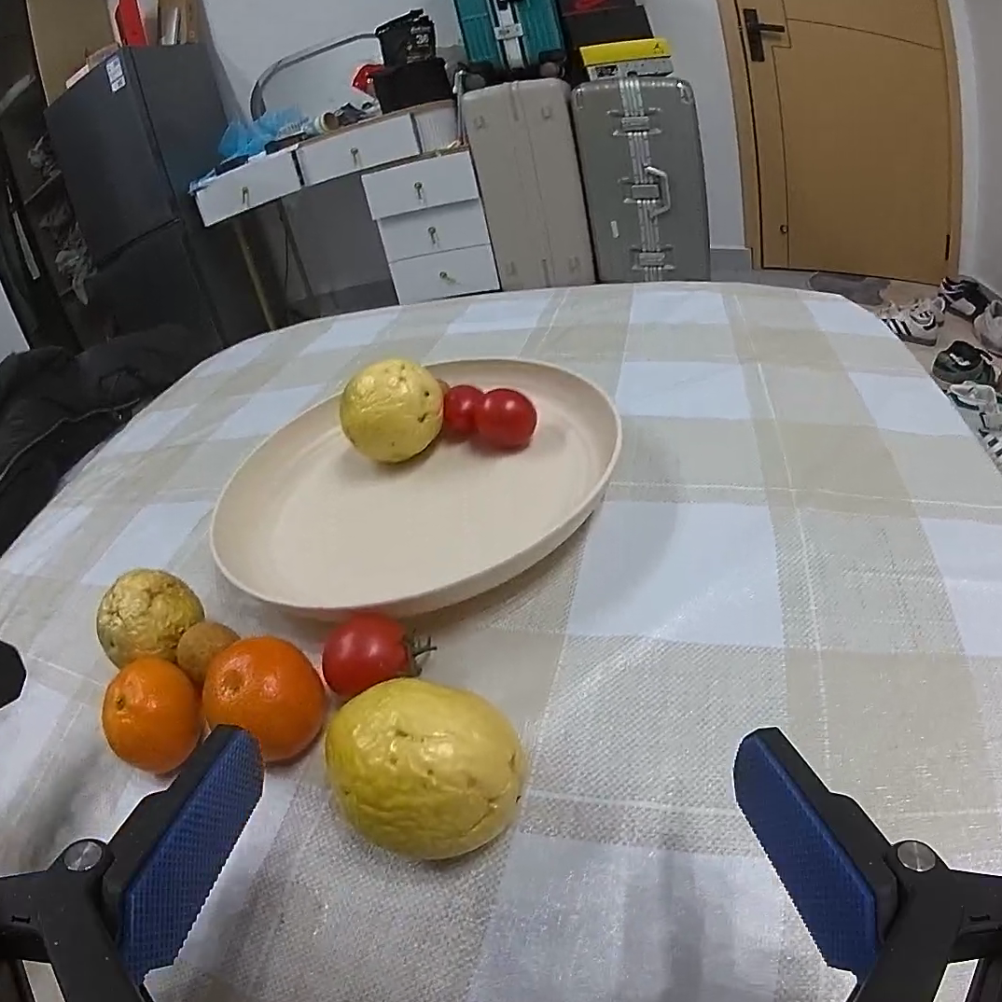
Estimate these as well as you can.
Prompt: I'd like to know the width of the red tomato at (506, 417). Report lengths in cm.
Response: Approx. 3.1 centimetres

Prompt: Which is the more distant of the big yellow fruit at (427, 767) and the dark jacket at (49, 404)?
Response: The dark jacket

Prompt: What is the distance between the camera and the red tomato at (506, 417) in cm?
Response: Approx. 29.0 centimetres

